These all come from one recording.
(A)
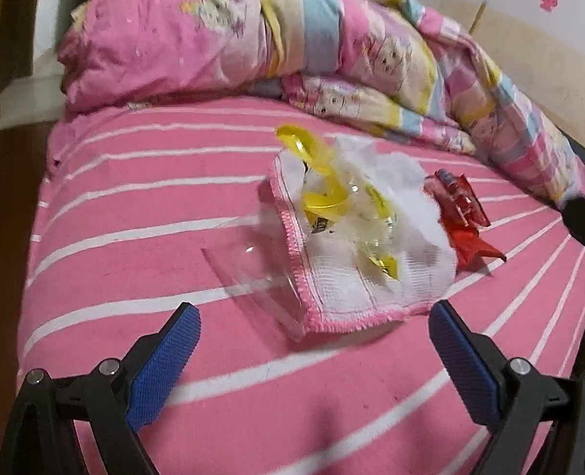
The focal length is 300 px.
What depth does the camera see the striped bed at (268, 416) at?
about 15.0 cm
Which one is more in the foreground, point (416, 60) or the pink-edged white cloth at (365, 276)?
the pink-edged white cloth at (365, 276)
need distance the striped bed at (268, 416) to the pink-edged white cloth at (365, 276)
about 11.2 cm
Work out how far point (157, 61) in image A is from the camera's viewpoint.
about 35.8 cm
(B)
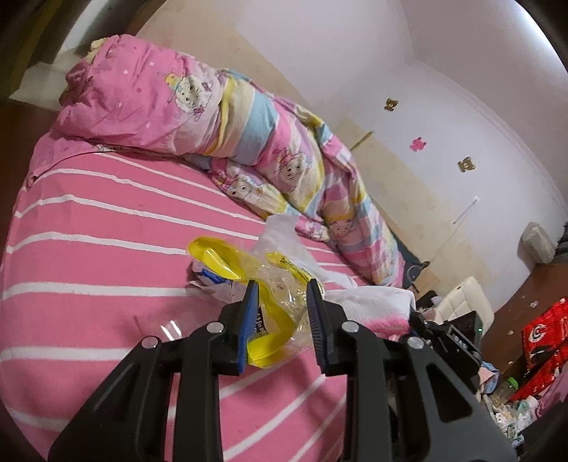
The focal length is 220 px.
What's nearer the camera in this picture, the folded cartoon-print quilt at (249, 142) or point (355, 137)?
the folded cartoon-print quilt at (249, 142)
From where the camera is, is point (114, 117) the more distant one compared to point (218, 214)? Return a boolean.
false
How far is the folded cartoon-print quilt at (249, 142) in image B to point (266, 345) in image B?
about 45.1 cm
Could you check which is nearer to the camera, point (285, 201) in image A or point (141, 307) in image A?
point (141, 307) in image A
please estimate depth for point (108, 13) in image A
about 31.7 cm
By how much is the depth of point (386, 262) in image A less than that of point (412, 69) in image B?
145.7 cm
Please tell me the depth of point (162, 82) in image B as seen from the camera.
about 30.1 cm
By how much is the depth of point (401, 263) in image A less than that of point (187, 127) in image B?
14.2 cm
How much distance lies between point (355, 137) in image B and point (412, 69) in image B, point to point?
about 124.6 cm
